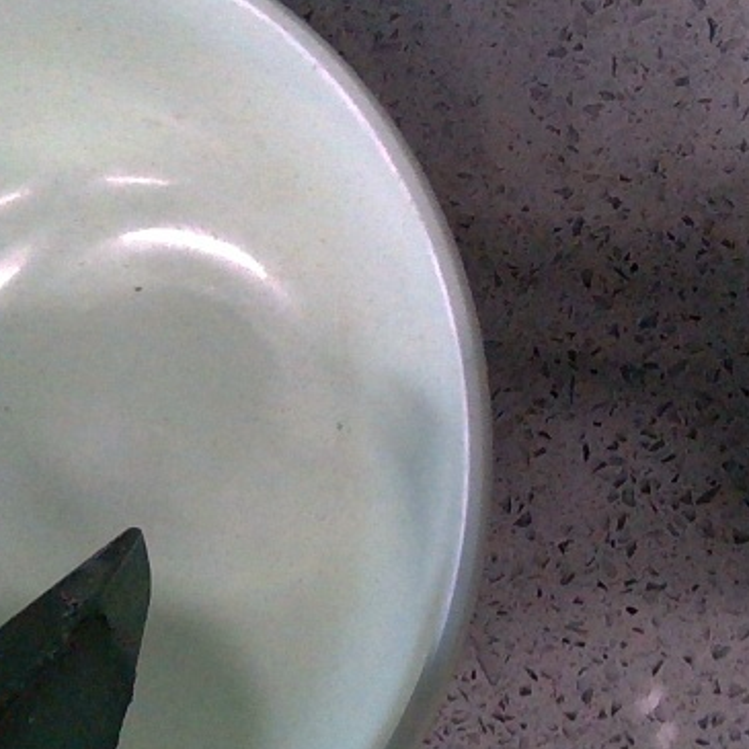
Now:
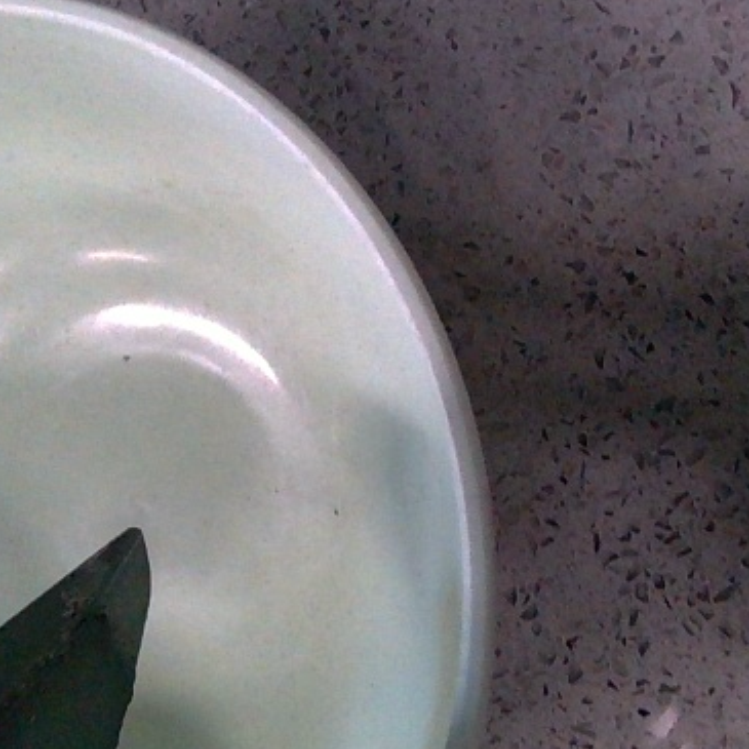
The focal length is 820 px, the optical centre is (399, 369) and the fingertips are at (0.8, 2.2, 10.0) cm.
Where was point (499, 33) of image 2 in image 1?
out of view
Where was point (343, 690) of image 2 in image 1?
[349, 591]
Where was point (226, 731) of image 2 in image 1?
[239, 634]
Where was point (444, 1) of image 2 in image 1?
out of view
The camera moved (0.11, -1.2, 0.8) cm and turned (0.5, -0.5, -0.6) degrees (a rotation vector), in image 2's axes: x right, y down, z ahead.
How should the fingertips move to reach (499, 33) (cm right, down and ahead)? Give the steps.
In image 1: out of view, so can't triangulate
Estimated depth ~ 13.7 cm
Right of the camera = (x - centre x) * depth / focal length = (499 - 399) * 13.7 / 820 = 1.7 cm
Down from the camera = (y - centre y) * depth / focal length = (33 - 369) * 13.7 / 820 = -5.6 cm
From the fingertips = (right, down, depth) - fingertips = (1.7, -5.6, 13.7) - (0.8, 2.2, 10.0) = (0.9, -7.8, 3.7) cm
Between the fingers? no
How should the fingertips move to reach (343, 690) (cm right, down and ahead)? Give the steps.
In image 1: (349, 591)
Lens distortion: small
With the camera's turn undone = (349, 591) rotated by (-0.5, 0.5, 0.6) degrees = (354, 598)
Disparity in y = 598 - 690 = -92 px
Pixels from centre = 598 - 369 = 229 px
Depth = (focal length * move down - pixels from centre * move ahead) / disparity = (820 * (-1.2) - 229 * 0.8) / (-92) = (-984 - 183.2) / (-92) = -1167.2 / (-92) = 12.7 cm
Right of the camera = (x - centre x) * depth / focal length = (343 - 399) * 12.7 / 820 = -0.9 cm
Down from the camera = (y - centre y) * depth / focal length = (690 - 369) * 12.7 / 820 = 5.0 cm
From the fingertips = (right, down, depth) - fingertips = (-0.9, 5.0, 12.7) - (0.8, 2.2, 10.0) = (-1.7, 2.8, 2.7) cm
Between the fingers? no
